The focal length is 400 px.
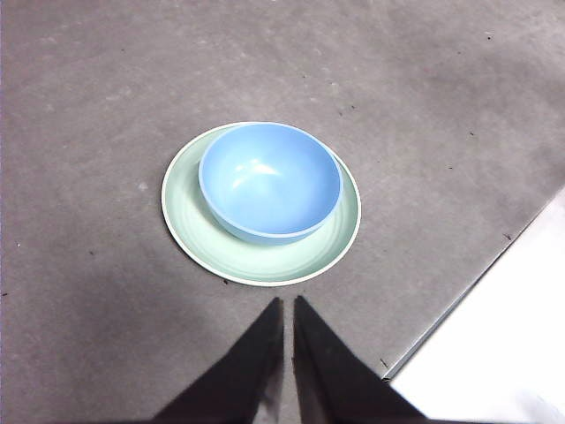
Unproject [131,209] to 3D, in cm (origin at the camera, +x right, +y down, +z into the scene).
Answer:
(-15.6, -0.3, 39.9)

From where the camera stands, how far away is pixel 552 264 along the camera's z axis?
0.445m

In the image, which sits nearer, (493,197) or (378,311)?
(378,311)

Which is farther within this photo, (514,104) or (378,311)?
(514,104)

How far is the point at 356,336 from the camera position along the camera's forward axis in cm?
36.5

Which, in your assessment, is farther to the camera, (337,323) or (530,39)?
(530,39)

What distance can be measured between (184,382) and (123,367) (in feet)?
0.163

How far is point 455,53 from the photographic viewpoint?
0.646m

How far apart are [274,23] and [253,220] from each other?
1.188 feet

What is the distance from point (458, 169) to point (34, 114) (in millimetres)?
498

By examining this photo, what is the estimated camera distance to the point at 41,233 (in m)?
0.370

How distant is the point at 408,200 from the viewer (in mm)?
462

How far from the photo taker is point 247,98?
511 mm

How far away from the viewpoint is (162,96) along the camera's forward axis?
0.490 m

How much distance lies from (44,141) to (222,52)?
0.256 metres

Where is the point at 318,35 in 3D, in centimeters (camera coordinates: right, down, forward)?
(4.4, -26.9, 61.3)

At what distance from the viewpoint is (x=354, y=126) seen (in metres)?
0.514
